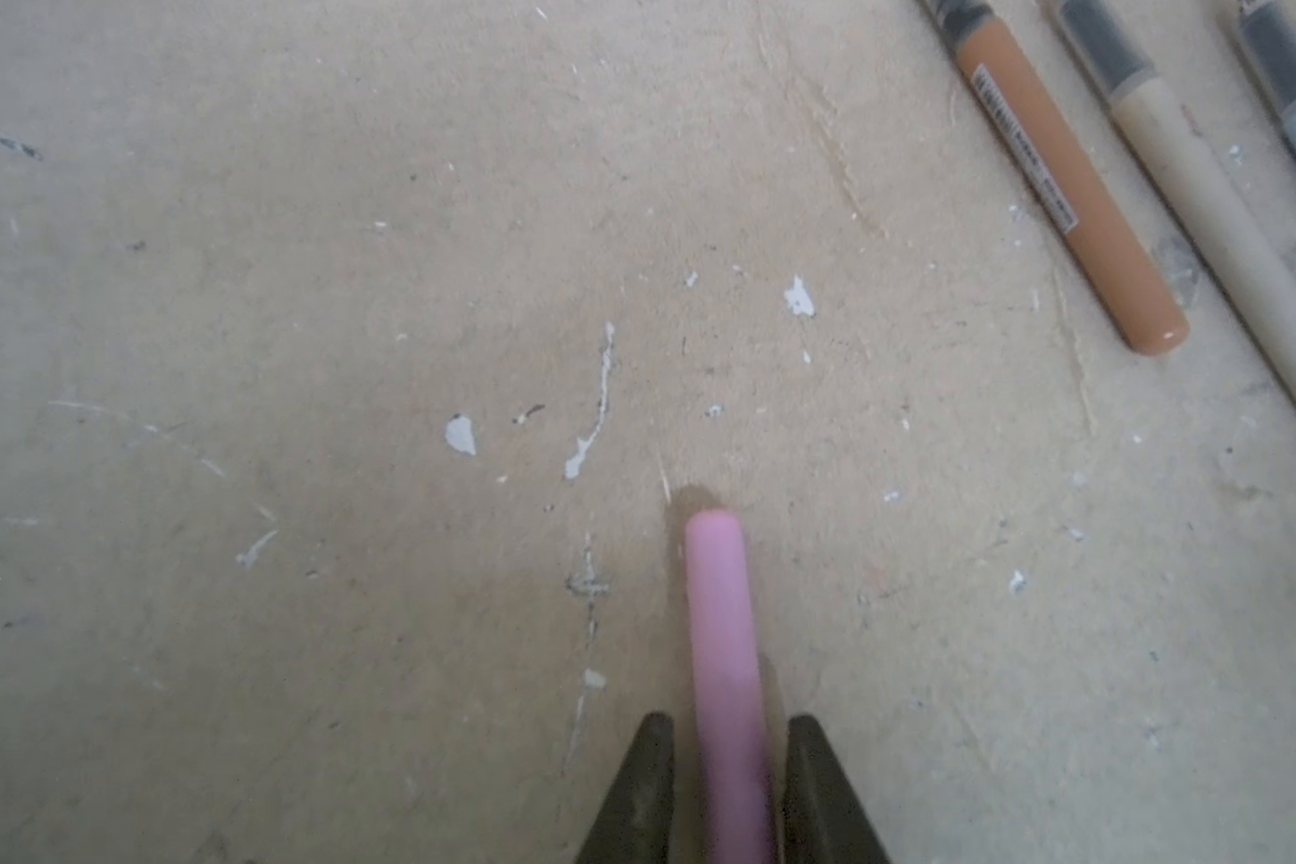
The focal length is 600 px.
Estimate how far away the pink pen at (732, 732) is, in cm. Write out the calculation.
Physical span ≈ 1.0 cm
Opposite edges: (699, 735), (765, 731)
Apparent span = √((765 − 699)² + (735 − 731)²) = 66 px
Depth = focal length × physical span / apparent span = 600 × 1.0 / 66 = 9.1 cm
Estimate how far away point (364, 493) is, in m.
0.107
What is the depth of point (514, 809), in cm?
9.5
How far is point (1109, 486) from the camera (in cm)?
12.0
